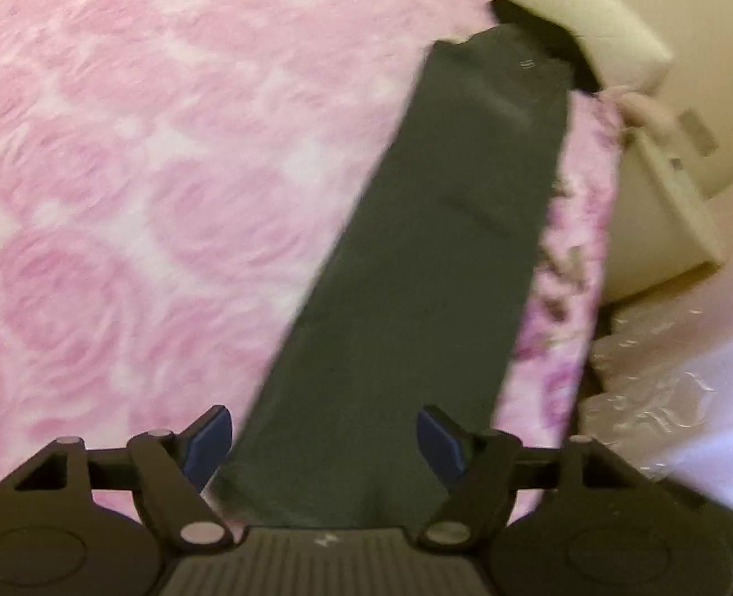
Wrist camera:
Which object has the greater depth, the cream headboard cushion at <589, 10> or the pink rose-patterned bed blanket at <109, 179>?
the cream headboard cushion
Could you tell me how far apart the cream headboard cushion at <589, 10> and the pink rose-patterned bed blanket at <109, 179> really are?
54.6 in
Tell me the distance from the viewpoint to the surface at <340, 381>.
10.2 in
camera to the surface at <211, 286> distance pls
9.9 in
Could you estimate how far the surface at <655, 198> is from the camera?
37.1 in
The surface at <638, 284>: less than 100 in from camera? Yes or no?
yes
